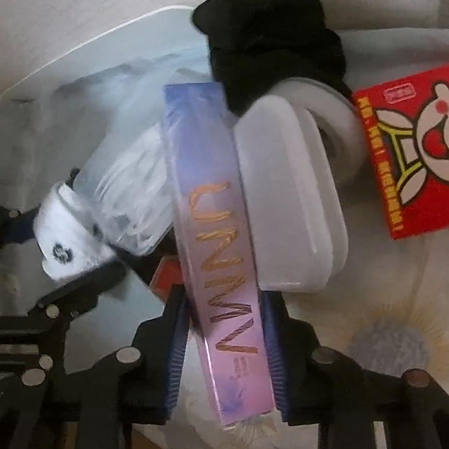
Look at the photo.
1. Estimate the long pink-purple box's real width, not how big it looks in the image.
around 1.0 inches
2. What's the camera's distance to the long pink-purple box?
around 4.4 inches
